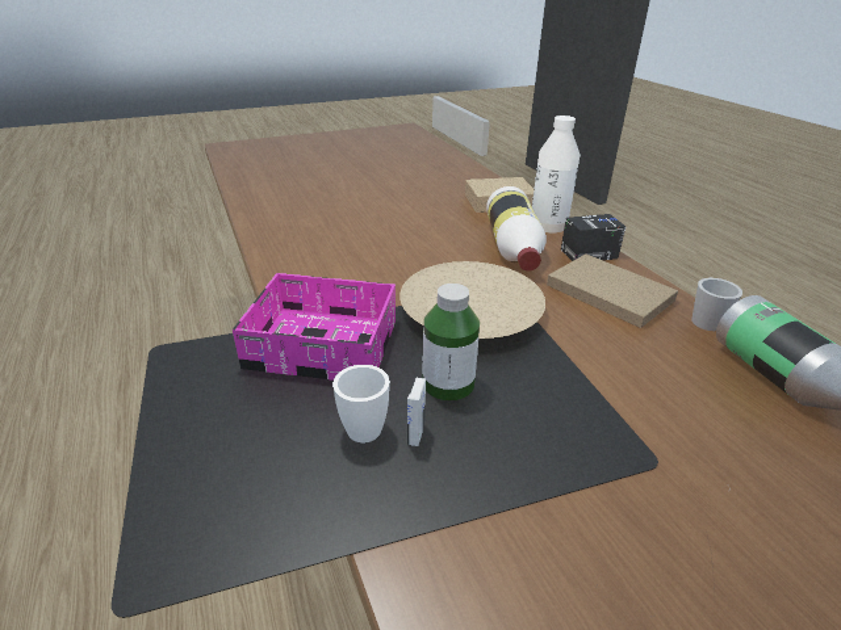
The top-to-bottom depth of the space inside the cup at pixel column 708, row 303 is 4.7 cm.
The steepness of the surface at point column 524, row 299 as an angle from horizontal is 25 degrees.
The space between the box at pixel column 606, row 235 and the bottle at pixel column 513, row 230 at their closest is 3.7 cm.
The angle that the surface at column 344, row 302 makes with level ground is 90 degrees.
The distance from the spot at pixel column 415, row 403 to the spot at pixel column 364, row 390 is 6.6 cm.
